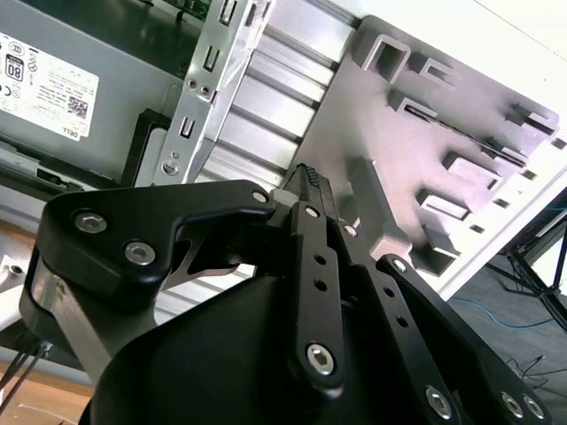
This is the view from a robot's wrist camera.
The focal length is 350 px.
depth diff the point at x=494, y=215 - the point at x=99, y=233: 32.5 cm
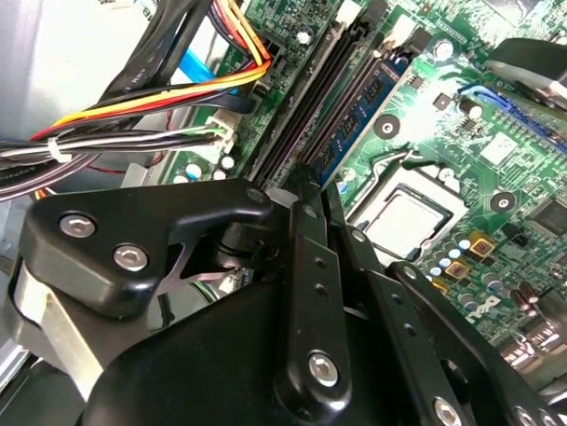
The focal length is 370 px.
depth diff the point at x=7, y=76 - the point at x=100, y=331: 12.2 cm
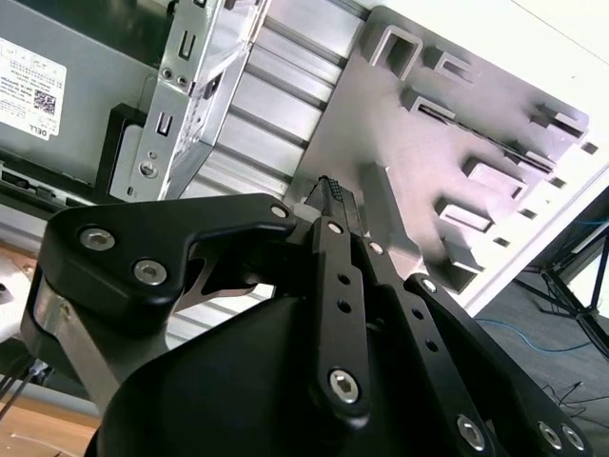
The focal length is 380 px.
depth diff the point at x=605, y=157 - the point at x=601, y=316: -114.7 cm
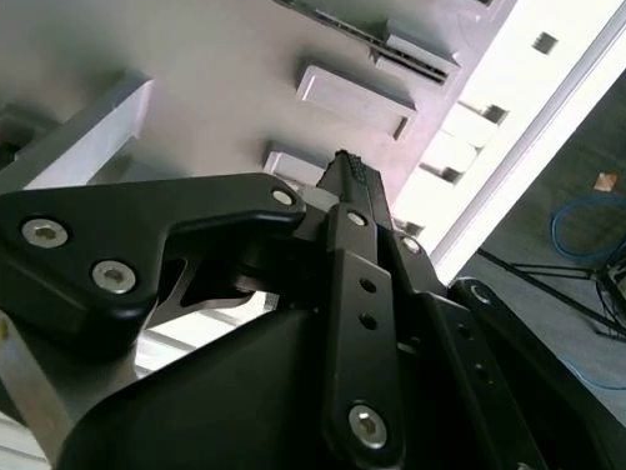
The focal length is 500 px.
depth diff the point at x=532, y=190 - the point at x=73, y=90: 95.0 cm
